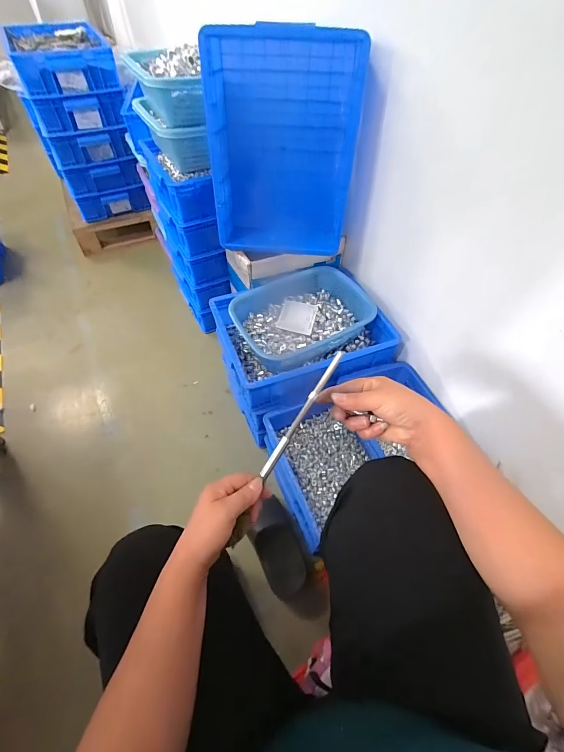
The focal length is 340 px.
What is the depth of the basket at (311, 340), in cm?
87.9
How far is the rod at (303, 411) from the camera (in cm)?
42.2
